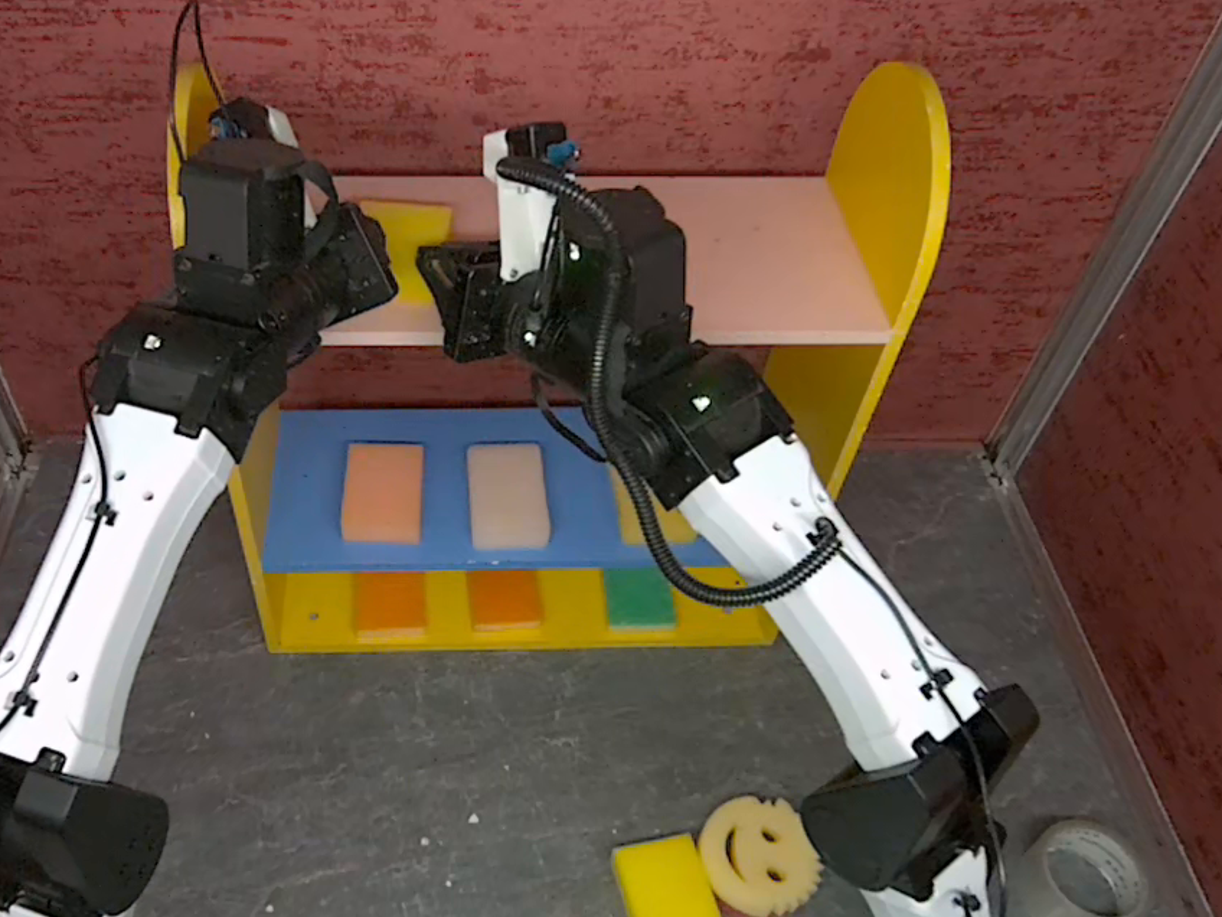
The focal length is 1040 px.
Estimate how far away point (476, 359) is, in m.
0.680
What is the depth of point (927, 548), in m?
1.154
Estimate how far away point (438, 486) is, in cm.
98.2
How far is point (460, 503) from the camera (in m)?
0.971
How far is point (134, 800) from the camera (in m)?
0.522
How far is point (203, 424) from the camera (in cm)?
51.9
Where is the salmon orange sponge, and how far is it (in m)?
(385, 485), 0.972 m
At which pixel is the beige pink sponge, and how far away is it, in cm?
(510, 506), 97.5 cm
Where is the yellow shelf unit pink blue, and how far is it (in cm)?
(366, 526), 94.7 cm
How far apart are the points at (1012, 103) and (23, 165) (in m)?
0.916
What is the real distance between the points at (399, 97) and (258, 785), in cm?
63.5
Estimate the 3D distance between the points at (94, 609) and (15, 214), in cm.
70.6
